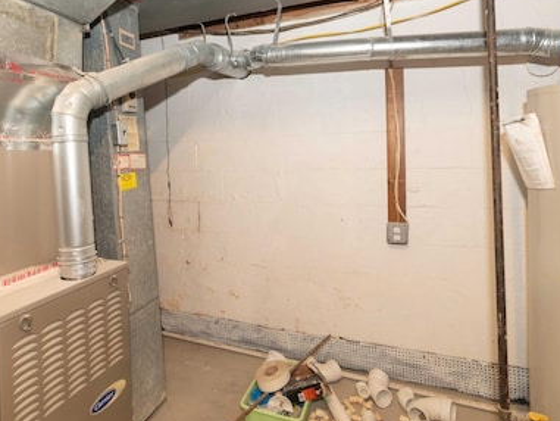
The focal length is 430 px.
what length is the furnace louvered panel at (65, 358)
41.7 centimetres.

